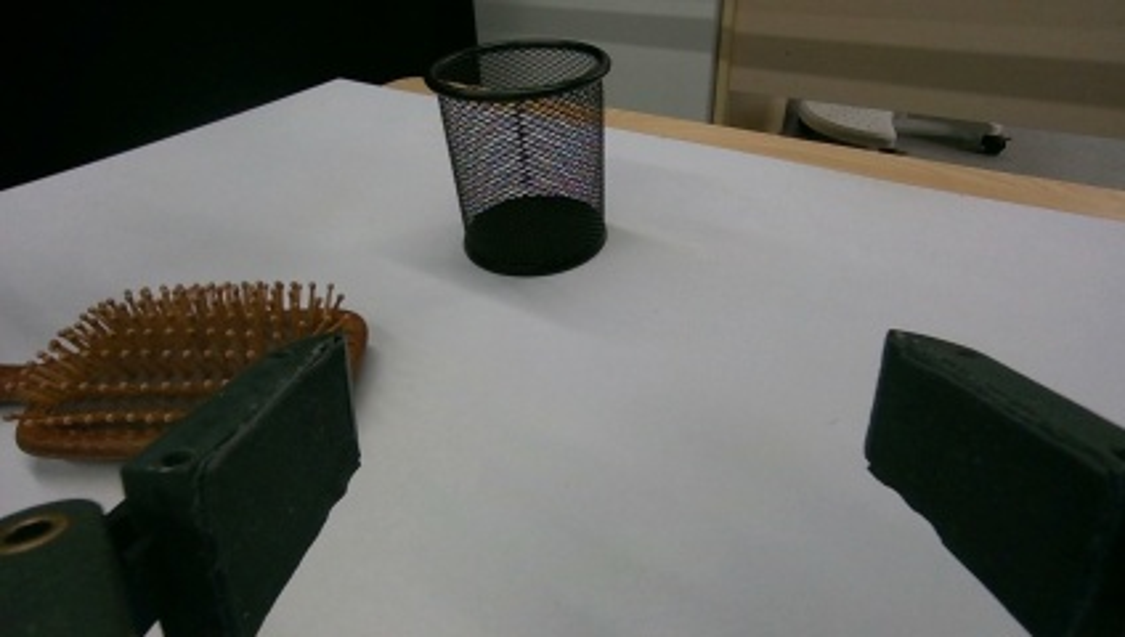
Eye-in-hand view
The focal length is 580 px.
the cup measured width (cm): 8
